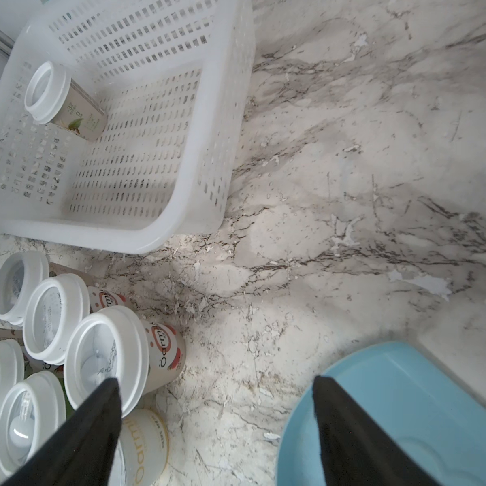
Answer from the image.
Q: What does the arm have to do, in the gripper's frame, to bring its fingertips to the white perforated basket @ (160, 58)?
A: Left by 64 millimeters, up by 126 millimeters, forward by 330 millimeters.
Q: What does the arm have to do, in the gripper's frame, to bring its fingertips to the blue plate @ (447, 432)?
A: Right by 127 millimeters, down by 65 millimeters, forward by 27 millimeters.
Q: What does the arm have to do, in the gripper's frame, to bring its fingertips to the yogurt jar @ (58, 103)?
A: Left by 183 millimeters, up by 79 millimeters, forward by 293 millimeters.
